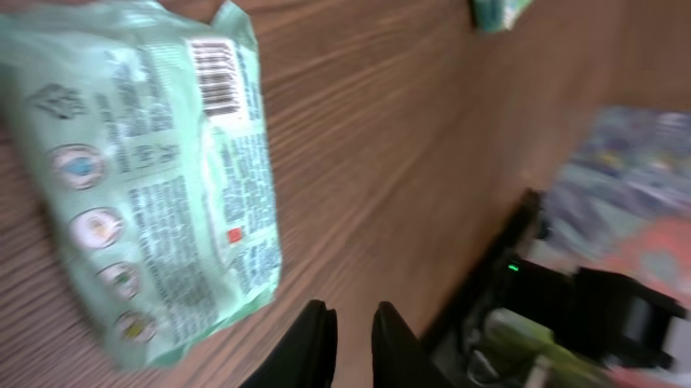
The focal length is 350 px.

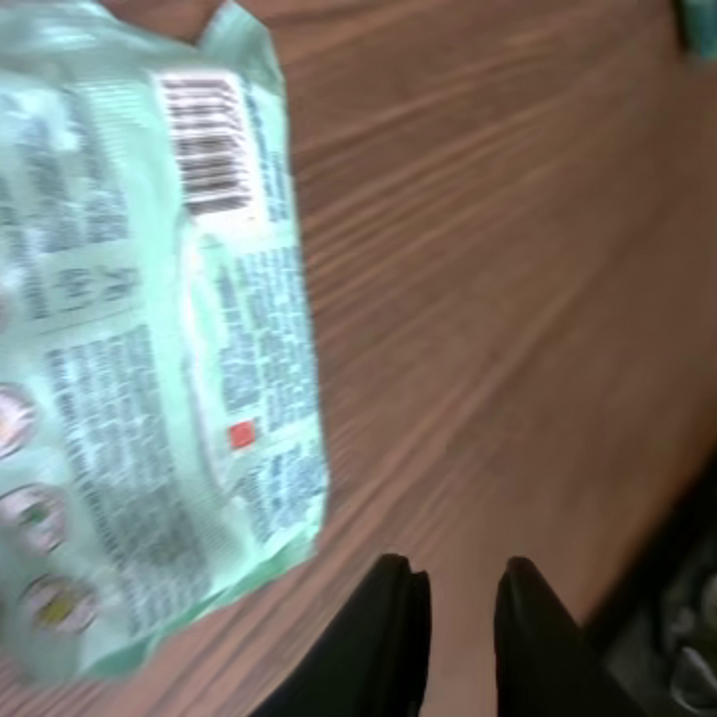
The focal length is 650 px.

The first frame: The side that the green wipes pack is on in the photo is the left.
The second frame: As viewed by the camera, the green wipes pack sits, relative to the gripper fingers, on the left.
